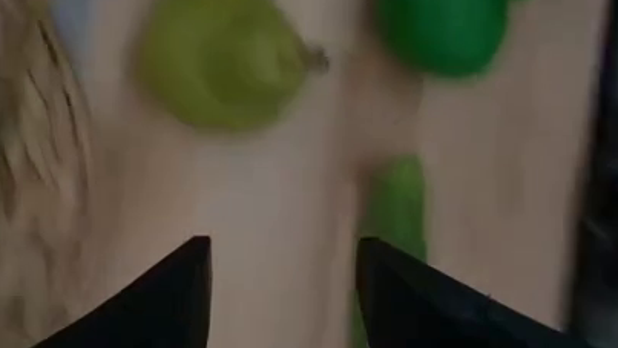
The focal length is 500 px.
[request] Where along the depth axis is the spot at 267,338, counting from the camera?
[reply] about 297 mm
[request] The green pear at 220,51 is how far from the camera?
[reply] about 203 mm
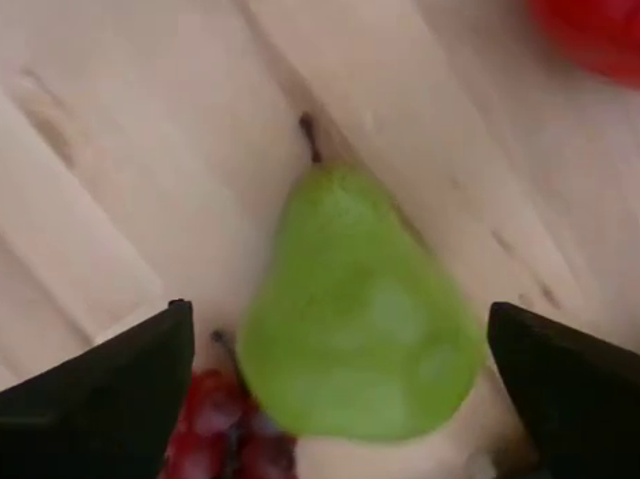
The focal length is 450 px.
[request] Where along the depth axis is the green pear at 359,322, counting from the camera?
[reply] about 116 mm
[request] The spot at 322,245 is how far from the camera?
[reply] about 127 mm
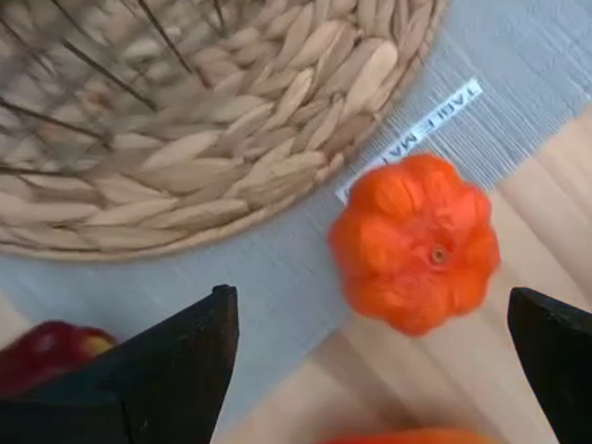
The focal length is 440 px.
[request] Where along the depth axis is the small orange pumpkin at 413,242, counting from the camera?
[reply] about 172 mm
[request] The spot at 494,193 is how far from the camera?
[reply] about 231 mm
